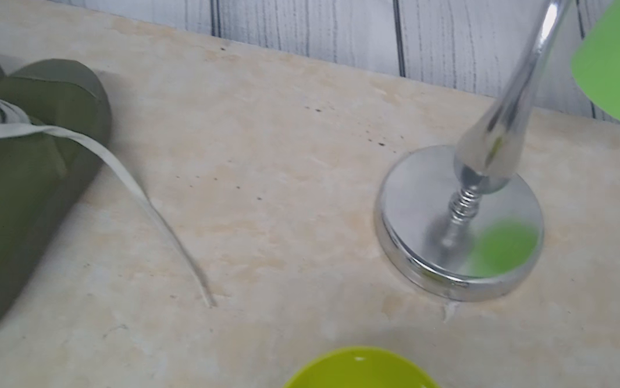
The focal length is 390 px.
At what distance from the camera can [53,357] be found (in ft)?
0.90

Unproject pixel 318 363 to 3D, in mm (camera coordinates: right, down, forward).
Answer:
(6, 93, 220)

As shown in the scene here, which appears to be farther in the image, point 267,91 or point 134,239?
point 267,91

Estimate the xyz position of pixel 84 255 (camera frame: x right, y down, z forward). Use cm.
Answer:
(-17.1, 4.6, 32.2)

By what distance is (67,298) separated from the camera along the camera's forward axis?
11.84 inches

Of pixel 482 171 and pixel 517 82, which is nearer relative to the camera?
pixel 517 82

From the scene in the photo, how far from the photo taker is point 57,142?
0.33 metres

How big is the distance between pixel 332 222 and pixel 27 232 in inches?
8.37

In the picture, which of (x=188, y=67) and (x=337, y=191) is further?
(x=188, y=67)

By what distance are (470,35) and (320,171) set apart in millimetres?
224

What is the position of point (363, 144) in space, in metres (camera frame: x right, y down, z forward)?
(0.055, -0.044, 0.393)

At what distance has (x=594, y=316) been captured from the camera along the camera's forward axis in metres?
0.28

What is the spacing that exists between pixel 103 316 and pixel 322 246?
0.17 meters

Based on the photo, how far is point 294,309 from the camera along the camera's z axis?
0.29m

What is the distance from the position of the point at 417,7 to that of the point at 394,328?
322mm

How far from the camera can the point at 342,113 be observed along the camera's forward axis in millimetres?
419

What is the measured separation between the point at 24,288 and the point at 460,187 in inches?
13.34

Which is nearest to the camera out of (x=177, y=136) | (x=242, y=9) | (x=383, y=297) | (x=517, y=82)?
(x=517, y=82)

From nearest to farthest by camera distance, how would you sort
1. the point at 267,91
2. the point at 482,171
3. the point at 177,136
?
the point at 482,171
the point at 177,136
the point at 267,91

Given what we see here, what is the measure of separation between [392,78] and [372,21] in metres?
0.06

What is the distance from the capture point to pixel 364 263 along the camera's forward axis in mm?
313

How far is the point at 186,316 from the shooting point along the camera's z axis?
290 millimetres

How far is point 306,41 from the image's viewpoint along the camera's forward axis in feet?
1.64
